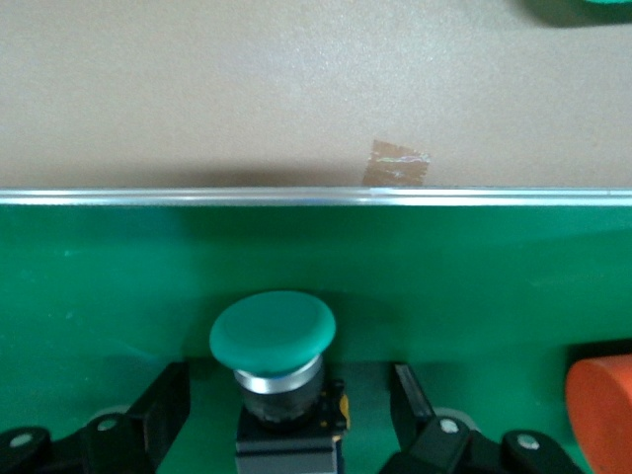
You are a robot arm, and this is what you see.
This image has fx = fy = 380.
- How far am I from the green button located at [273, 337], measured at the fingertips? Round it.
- I estimate 5 centimeters.
